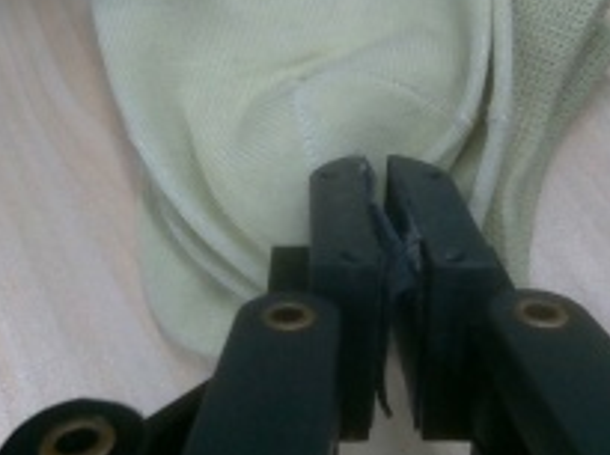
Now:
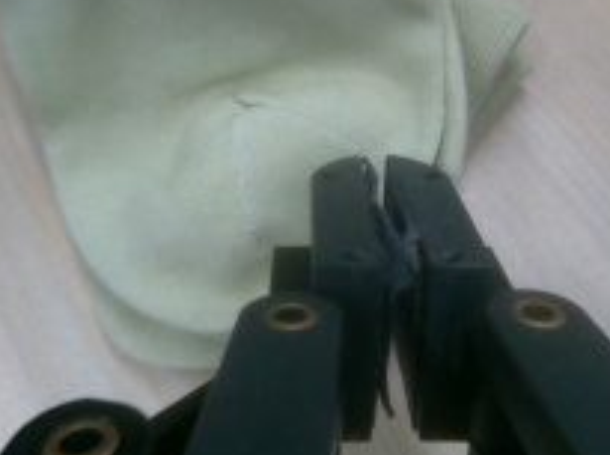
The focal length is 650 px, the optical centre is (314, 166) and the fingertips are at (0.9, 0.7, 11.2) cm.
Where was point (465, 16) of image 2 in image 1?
out of view
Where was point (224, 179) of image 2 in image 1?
[289, 148]
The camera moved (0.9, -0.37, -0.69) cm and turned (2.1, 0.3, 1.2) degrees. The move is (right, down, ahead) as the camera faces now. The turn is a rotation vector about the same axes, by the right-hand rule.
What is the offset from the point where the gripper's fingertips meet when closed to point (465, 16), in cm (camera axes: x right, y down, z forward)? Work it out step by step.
Same point in image 1: out of view, so can't triangulate
Depth by eye ≈ 12.4 cm
Right of the camera = (x − centre x) × depth / focal length = (465 − 314) × 12.4 / 650 = 2.9 cm
Down from the camera = (y − centre y) × depth / focal length = (16 − 166) × 12.4 / 650 = -2.9 cm
Offset = (right, down, depth) − fingertips = (2.9, -2.9, 12.4) − (0.9, 0.7, 11.2) = (2.0, -3.6, 1.2) cm
Would closing now pinch that exact spot? no
